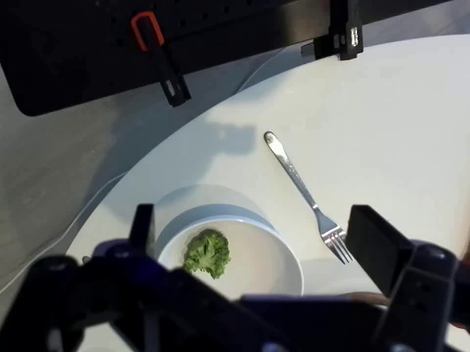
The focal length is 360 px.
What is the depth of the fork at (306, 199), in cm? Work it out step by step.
Real size ≈ 19.7 cm
Edges: (265, 141), (351, 261)
Size in pixels = √((351 − 265)² + (261 − 141)²) = 148 px
Distance = focal length × real size / size in pixels = 360 × 19.7 / 148 = 47.9 cm
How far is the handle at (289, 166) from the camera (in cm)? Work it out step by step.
Real size ≈ 12.2 cm
Edges: (266, 132), (318, 210)
Size in pixels = √((318 − 266)² + (210 − 132)²) = 94 px
Distance = focal length × real size / size in pixels = 360 × 12.2 / 94 = 46.7 cm
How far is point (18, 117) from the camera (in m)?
1.219
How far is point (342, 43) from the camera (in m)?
0.397
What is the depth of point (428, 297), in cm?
8.7
